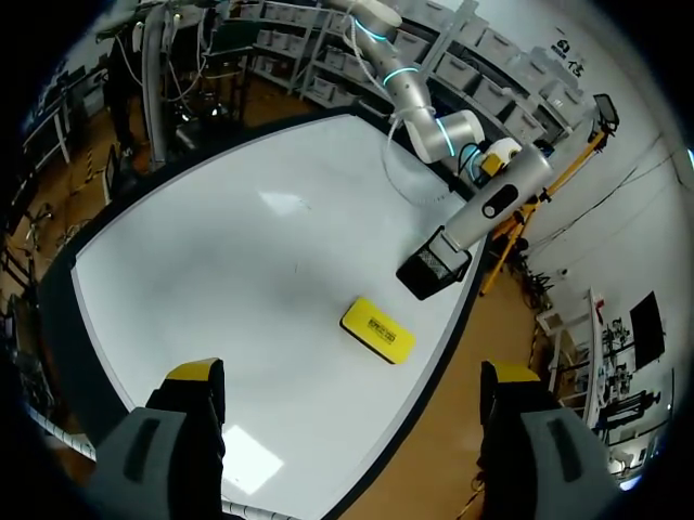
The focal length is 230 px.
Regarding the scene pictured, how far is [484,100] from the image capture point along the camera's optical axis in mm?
1155

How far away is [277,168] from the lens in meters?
0.421

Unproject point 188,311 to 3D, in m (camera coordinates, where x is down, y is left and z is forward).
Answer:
(0.063, 0.224, 0.249)

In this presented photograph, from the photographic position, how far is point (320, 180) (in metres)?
0.447

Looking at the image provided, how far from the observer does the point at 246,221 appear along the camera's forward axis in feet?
1.129

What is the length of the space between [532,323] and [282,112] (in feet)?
10.970

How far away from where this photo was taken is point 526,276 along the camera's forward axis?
2007 millimetres

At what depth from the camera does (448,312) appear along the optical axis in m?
0.404

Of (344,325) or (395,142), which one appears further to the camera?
(395,142)

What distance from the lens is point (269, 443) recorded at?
0.209 metres

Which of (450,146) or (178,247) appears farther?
(450,146)

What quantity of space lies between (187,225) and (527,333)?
2513 mm

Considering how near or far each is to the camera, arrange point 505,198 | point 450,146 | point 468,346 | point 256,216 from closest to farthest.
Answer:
1. point 505,198
2. point 256,216
3. point 450,146
4. point 468,346

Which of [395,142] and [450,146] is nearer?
[450,146]

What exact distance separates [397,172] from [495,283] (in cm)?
173.0

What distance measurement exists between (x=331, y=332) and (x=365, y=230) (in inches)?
7.96

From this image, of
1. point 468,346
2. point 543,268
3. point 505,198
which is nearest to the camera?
point 505,198

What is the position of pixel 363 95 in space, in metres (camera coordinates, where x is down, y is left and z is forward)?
(-1.681, -0.112, 1.815)

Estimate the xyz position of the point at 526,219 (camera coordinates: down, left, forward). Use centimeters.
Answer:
(-40.8, -154.8, 157.6)

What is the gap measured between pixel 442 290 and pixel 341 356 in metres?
0.242

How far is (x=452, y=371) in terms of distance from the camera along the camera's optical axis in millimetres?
1233

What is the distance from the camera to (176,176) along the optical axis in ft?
1.077

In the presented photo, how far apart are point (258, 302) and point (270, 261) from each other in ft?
0.220
